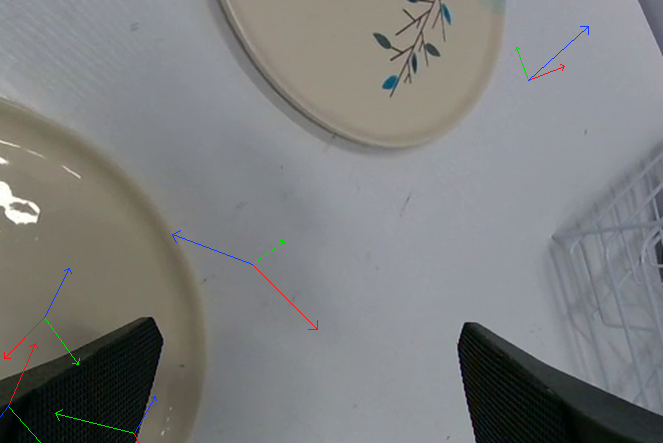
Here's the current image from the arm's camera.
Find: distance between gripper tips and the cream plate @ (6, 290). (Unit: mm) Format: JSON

{"answer_mm": 126}

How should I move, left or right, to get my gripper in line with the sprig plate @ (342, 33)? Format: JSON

{"answer": "right"}

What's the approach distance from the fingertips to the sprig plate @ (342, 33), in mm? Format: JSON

{"answer_mm": 189}

